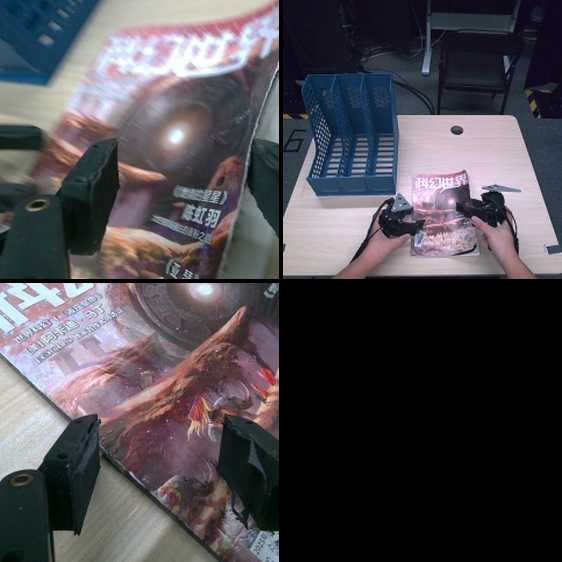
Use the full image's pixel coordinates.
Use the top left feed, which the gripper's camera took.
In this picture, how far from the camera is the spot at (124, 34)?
0.260 meters
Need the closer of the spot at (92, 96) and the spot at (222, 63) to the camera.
the spot at (222, 63)
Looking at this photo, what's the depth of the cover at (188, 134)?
0.167 meters
